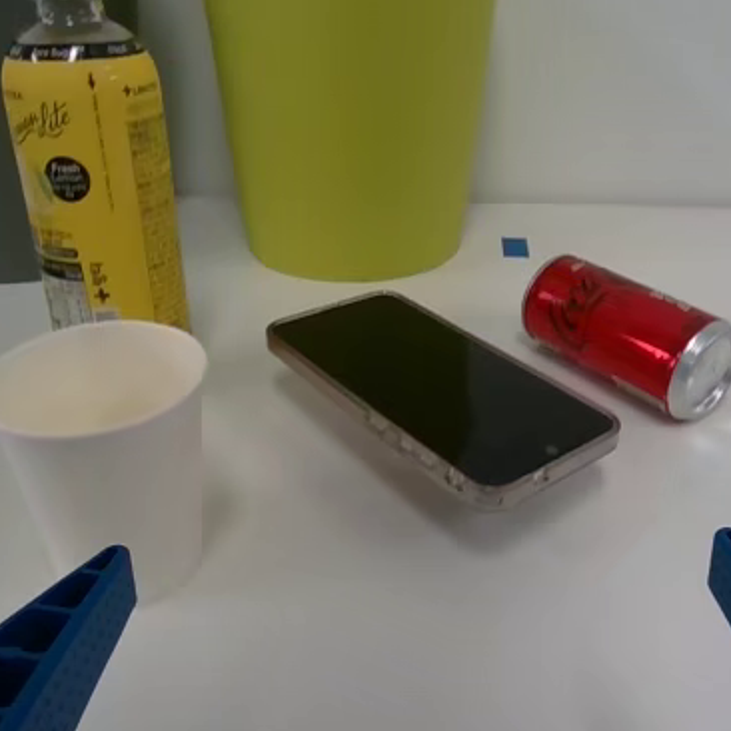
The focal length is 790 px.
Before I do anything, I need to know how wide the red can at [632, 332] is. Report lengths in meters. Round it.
Just about 0.05 meters.
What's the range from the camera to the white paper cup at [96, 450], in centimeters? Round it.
23 centimeters or so.
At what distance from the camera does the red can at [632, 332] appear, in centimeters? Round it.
Approximately 38 centimeters.
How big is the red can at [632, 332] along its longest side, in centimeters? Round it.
It measures roughly 11 centimeters.
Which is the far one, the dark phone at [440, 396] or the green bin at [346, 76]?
The green bin is further.
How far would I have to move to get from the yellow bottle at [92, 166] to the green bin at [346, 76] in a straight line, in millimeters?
Roughly 177 millimeters in a straight line.
